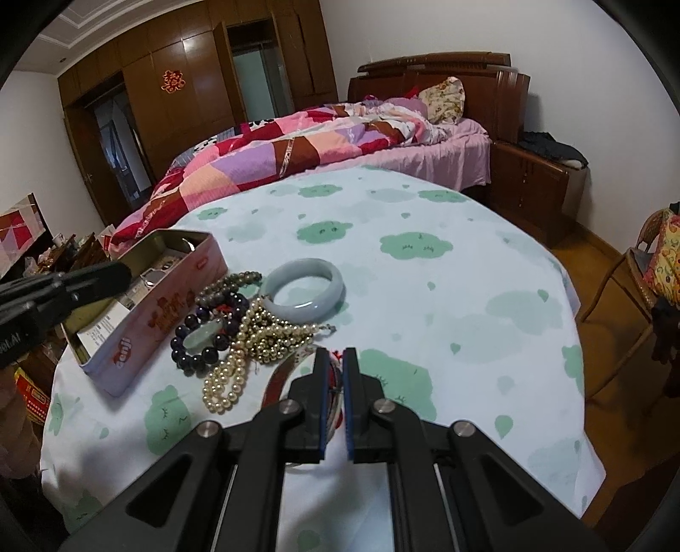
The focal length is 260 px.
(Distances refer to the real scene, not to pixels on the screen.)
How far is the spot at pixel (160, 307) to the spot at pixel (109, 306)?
About 0.152 metres.
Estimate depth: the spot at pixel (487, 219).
About 0.249 metres.
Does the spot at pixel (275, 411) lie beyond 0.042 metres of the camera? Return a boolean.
True
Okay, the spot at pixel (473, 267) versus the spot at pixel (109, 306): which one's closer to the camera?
The spot at pixel (473, 267).
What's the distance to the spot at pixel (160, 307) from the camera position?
About 0.206 metres.
